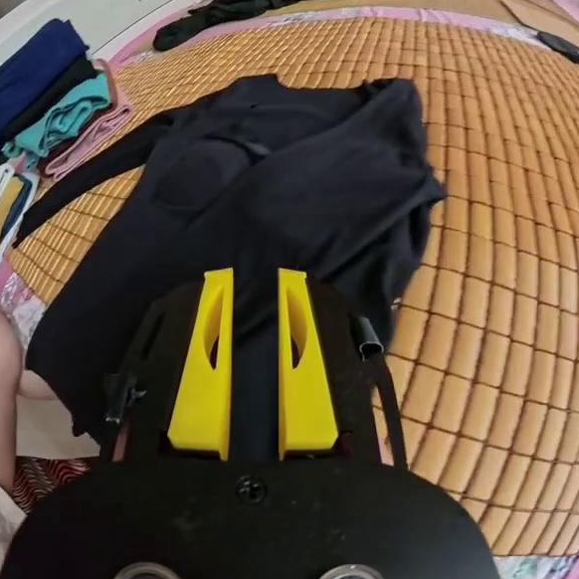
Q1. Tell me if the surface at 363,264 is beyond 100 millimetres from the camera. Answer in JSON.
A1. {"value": true}

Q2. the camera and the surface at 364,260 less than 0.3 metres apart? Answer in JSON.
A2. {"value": true}

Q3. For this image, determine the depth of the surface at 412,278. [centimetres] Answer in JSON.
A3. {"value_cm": 20}

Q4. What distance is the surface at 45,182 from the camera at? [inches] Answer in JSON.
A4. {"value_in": 18}

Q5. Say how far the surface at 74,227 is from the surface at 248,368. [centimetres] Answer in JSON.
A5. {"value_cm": 36}

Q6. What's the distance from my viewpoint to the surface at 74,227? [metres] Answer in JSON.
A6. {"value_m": 0.33}

